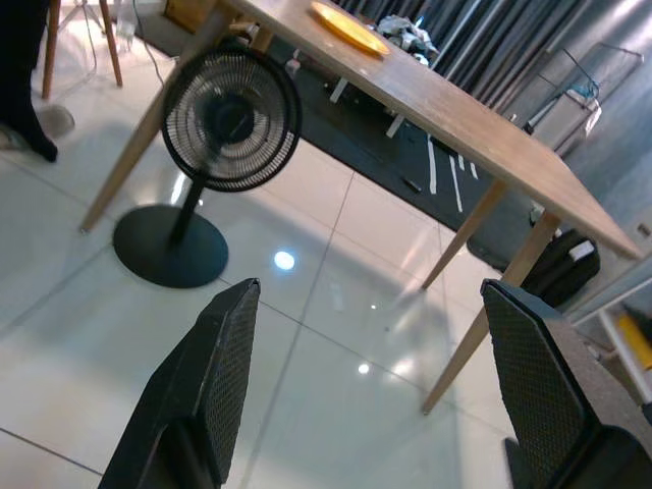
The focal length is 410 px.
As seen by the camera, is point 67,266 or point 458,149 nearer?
point 458,149

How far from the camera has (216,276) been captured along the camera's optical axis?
1.136m

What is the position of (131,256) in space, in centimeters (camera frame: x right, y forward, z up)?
(-49.3, 103.8, -4.6)

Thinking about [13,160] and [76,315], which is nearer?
[76,315]

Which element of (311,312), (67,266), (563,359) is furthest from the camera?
(311,312)

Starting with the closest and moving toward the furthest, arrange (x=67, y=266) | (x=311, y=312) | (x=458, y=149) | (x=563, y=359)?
(x=563, y=359) → (x=458, y=149) → (x=67, y=266) → (x=311, y=312)

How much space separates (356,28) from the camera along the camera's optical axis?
3.098ft

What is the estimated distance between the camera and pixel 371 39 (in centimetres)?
93.2

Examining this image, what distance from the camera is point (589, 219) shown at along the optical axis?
0.833 meters

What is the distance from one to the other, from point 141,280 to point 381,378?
0.705 m

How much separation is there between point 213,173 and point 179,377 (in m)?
0.863

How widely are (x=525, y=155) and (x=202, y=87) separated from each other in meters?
0.750

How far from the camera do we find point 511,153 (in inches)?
36.11

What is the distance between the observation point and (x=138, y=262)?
1033 mm

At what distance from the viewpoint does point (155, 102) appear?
86.8cm

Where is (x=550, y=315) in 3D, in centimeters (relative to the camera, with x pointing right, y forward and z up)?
(4.8, 8.8, -1.7)

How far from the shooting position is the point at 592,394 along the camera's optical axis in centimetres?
6.8

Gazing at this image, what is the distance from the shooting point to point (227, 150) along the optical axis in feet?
2.900

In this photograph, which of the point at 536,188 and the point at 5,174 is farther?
the point at 5,174

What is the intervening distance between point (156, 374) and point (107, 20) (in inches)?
64.50

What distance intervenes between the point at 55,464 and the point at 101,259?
48.3 cm

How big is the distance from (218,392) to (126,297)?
1.003m

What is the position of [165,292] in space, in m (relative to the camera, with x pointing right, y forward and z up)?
(-0.404, 1.030, -0.137)
